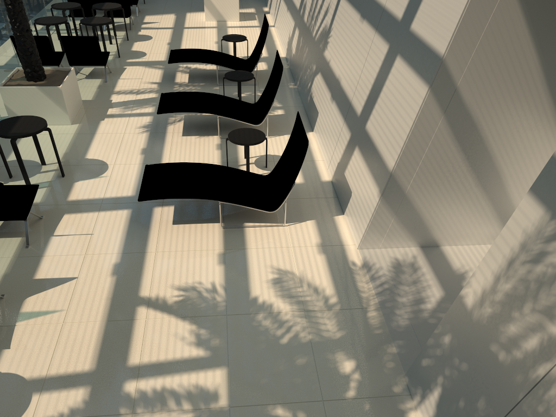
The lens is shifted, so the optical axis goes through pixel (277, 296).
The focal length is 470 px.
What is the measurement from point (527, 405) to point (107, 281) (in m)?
4.24

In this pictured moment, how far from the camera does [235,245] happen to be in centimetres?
583

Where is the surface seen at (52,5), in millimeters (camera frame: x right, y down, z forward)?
(-5438, -7028, 11438)

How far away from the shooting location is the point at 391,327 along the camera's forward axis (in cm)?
487

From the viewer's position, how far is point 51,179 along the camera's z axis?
6870 mm

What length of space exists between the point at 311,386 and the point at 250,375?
571 millimetres

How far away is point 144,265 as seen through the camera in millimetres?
5486

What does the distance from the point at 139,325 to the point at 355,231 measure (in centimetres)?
287

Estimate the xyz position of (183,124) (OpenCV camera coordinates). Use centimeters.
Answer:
(-168, -308, 844)

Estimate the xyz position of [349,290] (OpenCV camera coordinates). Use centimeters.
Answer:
(80, -7, 528)

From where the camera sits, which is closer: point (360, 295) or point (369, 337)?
point (369, 337)

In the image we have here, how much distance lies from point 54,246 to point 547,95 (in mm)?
5666

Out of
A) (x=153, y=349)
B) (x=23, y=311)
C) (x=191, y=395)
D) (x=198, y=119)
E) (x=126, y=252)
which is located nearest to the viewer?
(x=191, y=395)

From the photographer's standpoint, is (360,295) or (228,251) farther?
(228,251)

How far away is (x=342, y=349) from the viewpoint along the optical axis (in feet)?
15.2

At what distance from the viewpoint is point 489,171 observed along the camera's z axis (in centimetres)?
528

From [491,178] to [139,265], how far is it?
414cm

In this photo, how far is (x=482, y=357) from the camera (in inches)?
133

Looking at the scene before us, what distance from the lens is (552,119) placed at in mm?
4936

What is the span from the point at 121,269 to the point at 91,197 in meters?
1.73

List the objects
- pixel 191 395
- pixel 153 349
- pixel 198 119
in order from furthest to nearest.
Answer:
pixel 198 119 > pixel 153 349 > pixel 191 395

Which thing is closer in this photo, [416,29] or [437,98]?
[437,98]

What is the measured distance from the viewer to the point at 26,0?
10.9m
